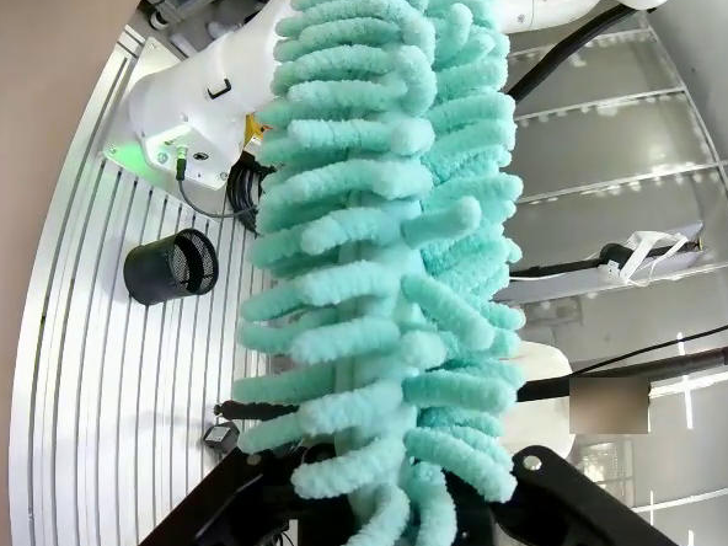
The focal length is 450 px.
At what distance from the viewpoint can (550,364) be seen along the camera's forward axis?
4.205 feet

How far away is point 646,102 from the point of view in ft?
7.45

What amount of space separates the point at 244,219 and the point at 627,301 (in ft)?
7.20

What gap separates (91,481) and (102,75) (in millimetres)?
514

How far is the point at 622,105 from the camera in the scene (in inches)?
92.31

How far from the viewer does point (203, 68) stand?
486 millimetres

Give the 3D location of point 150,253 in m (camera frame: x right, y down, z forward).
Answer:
(-0.263, -0.024, 0.505)

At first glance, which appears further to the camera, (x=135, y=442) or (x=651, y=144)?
(x=651, y=144)

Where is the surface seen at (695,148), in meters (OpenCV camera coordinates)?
(1.989, -0.752, 2.071)

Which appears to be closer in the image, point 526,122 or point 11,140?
point 11,140

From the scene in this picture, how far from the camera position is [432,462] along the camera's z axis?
0.280 ft

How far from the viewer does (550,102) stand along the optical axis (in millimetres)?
2581

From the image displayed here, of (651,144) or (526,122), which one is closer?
(651,144)

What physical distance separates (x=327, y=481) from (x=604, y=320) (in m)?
2.51

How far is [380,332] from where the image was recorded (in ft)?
0.29

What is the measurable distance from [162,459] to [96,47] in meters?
0.49

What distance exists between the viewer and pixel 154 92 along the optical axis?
516 mm
